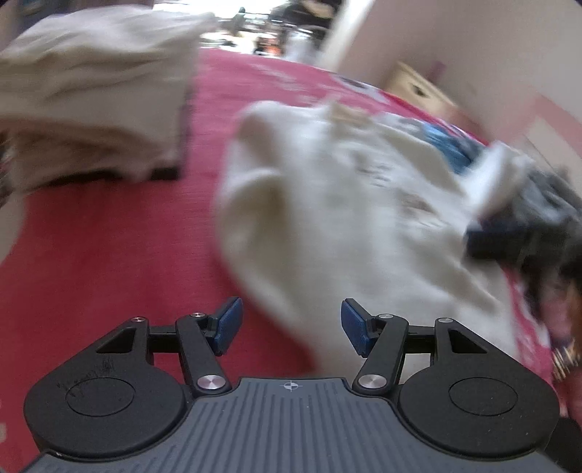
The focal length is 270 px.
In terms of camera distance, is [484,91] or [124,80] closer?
[124,80]

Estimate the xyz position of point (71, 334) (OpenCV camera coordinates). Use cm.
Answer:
(-16.9, 7.3, 14.8)

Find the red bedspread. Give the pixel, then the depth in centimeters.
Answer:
(109, 237), 20.8 centimeters

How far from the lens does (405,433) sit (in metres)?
0.04

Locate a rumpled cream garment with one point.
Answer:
(346, 204)

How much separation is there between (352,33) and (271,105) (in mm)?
1582

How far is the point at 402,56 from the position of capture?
57.34 inches

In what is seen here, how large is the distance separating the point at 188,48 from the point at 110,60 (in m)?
0.11

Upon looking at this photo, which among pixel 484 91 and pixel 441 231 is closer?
pixel 441 231

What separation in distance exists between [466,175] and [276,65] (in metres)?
0.54

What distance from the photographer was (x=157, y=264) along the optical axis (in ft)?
0.70

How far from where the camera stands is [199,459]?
0.04 meters

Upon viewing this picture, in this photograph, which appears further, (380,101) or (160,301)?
(380,101)

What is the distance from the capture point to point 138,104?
18.9 cm

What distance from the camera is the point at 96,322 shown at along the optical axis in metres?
0.16

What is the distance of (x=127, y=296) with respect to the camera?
187 millimetres

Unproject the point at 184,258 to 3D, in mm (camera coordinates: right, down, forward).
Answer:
(-95, 18, 228)

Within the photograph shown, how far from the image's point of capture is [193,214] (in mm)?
260

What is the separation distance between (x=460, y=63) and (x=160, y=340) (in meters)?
2.18
